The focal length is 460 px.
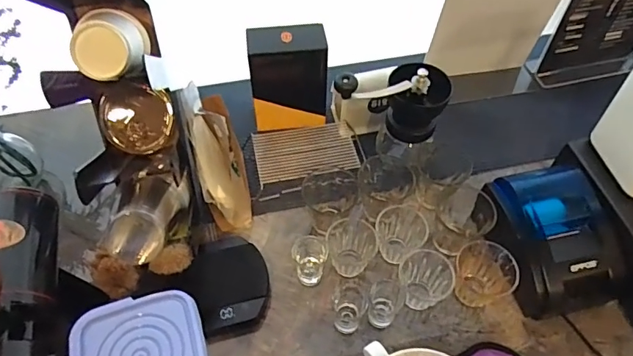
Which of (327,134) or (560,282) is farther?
(327,134)

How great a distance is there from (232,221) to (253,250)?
0.195 ft

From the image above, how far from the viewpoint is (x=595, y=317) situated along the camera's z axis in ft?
2.016

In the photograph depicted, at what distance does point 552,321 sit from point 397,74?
37.9 centimetres

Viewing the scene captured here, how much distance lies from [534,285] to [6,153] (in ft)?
2.418

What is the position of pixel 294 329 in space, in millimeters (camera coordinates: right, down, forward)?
(-29, 193, 592)

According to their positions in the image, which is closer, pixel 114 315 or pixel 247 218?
pixel 114 315

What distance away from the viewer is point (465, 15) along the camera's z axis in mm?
733

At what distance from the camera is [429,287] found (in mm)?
619

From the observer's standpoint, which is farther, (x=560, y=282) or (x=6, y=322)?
(x=560, y=282)

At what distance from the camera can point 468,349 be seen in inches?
23.05

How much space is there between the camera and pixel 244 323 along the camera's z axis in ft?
1.936

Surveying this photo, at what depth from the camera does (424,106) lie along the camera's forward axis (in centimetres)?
65.6

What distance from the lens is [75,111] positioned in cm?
77.7

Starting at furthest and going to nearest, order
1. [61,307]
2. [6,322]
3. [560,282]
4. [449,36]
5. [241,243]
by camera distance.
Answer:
[449,36] > [241,243] > [560,282] > [61,307] > [6,322]

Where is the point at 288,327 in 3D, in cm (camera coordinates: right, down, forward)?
(-3.6, 19.3, 60.0)

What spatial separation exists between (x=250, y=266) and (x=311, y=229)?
0.395 feet

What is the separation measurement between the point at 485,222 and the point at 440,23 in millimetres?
328

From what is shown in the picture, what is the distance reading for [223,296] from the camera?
1.947 feet

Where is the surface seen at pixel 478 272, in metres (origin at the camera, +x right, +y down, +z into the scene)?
(0.221, 0.129, 0.634)

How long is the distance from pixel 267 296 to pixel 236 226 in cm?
11.7

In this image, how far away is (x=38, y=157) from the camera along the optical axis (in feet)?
2.358

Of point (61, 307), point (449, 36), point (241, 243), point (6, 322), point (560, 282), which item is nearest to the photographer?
point (6, 322)
